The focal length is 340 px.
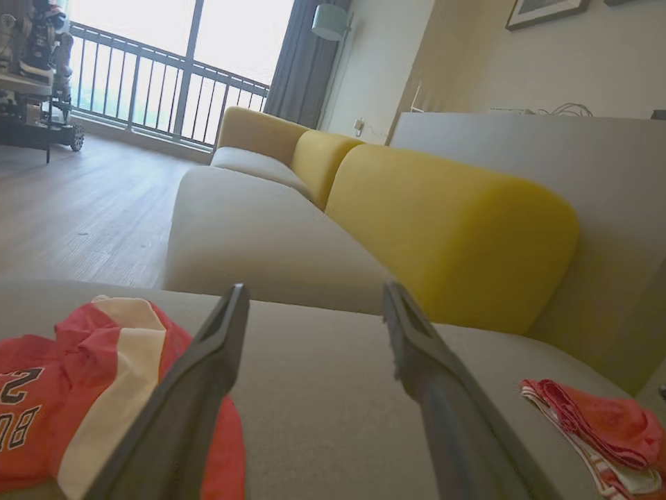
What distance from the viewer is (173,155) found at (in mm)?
3525

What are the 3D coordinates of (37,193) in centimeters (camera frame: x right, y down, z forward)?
(-141.9, -27.6, 153.0)

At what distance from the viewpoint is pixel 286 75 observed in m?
3.546

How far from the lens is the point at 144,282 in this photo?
3.670 feet

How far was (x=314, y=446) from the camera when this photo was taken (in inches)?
10.89

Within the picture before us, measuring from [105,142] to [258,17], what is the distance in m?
1.967

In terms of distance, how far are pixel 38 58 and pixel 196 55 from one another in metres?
1.635

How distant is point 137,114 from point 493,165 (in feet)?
11.885

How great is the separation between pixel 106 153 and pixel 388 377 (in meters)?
3.144

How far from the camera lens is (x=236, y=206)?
39.65 inches

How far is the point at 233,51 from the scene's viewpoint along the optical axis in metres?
3.527

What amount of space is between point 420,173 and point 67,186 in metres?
1.822

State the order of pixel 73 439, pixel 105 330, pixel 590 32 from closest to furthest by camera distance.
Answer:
pixel 73 439
pixel 105 330
pixel 590 32

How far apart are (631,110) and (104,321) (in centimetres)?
148.0

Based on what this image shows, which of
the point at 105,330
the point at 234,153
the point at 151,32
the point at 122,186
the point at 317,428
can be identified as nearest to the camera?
the point at 105,330

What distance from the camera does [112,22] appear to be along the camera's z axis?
3169mm

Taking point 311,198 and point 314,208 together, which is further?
point 311,198

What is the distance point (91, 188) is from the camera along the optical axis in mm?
1842

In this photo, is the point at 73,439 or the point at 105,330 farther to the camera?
the point at 105,330

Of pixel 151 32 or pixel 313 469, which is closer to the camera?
pixel 313 469

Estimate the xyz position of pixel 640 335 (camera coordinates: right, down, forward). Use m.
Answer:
(0.707, 0.195, 0.783)

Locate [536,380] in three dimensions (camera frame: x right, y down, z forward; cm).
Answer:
(28.6, 18.4, 47.8)

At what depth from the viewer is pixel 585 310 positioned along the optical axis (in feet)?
2.701
